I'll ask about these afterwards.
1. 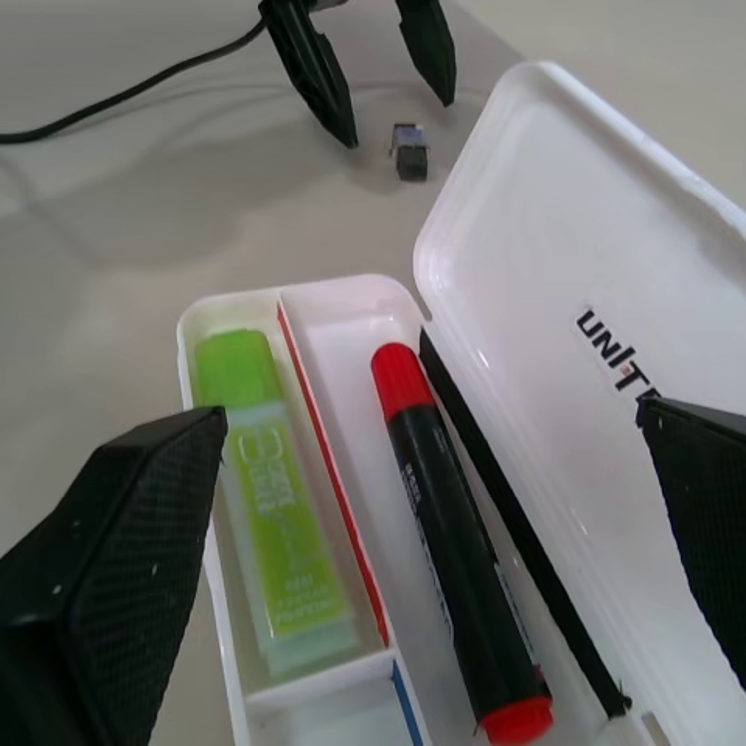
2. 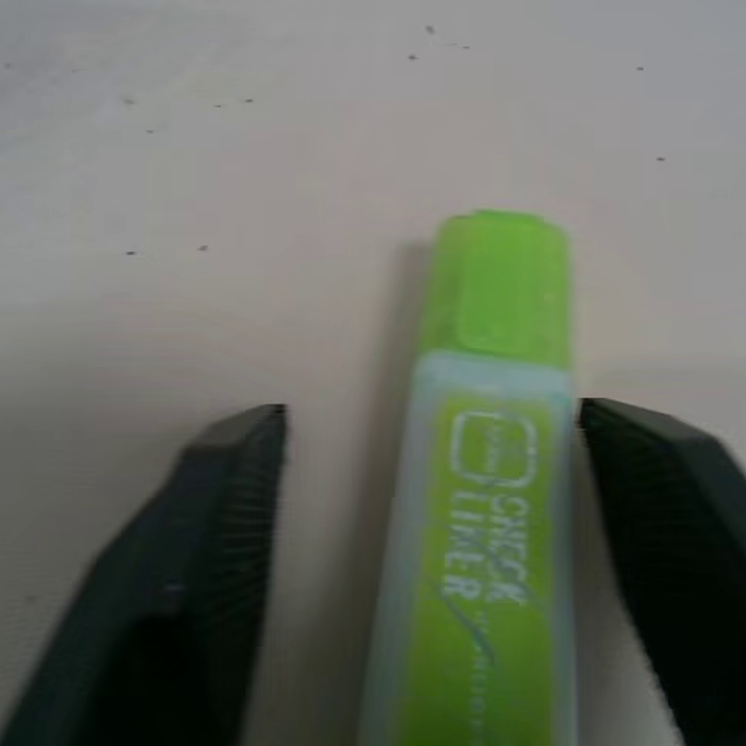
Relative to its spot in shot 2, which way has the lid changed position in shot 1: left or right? Left.
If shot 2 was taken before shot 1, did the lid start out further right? Yes.
